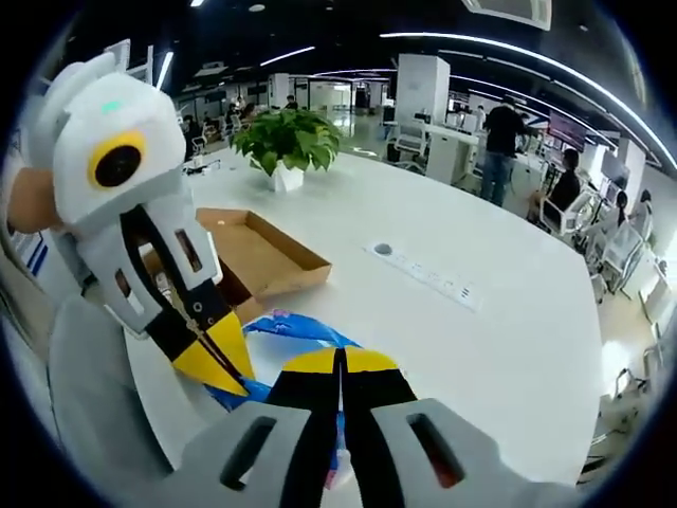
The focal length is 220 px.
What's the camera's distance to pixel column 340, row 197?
Close to 72.9 centimeters.
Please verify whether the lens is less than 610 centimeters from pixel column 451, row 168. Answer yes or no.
yes
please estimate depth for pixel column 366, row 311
37.6 centimeters from the camera.
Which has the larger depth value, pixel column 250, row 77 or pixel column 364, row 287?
Pixel column 250, row 77 is farther.
